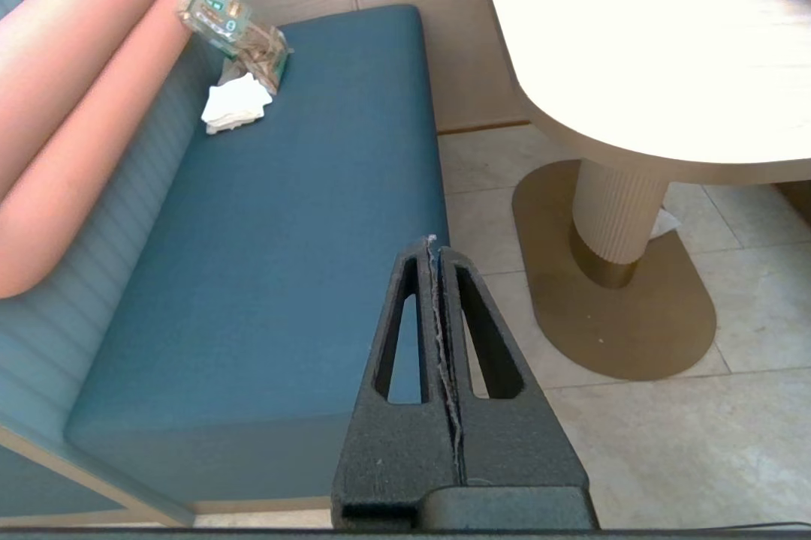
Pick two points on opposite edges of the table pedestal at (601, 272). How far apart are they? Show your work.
Physical span ≈ 41.4 cm
Edge pixels: (531, 298), (681, 243)
Apparent span = √((681 - 531)² + (298 - 243)²) = 160 px
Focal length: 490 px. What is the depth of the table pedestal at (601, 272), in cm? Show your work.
Distance from the camera = focal length · physical span / apparent span = 490 · 41.4 / 160 = 126.8 cm
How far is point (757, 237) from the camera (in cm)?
122.6
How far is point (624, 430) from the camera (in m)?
0.959
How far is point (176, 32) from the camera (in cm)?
97.2
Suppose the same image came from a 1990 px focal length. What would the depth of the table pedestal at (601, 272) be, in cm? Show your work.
Distance from the camera = focal length · physical span / apparent span = 1990 · 41.4 / 160 = 514.9 cm
